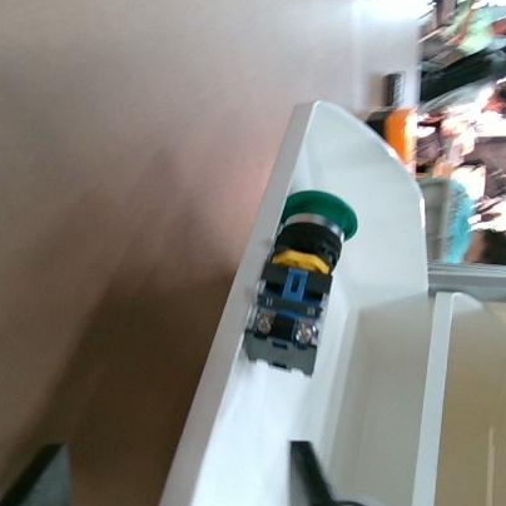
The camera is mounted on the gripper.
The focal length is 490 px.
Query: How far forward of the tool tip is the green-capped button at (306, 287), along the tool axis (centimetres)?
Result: 3.3 centimetres.
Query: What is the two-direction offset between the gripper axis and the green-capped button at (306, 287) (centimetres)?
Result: 4.8 centimetres right, 5.6 centimetres up.
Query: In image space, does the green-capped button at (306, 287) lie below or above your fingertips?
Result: Above.
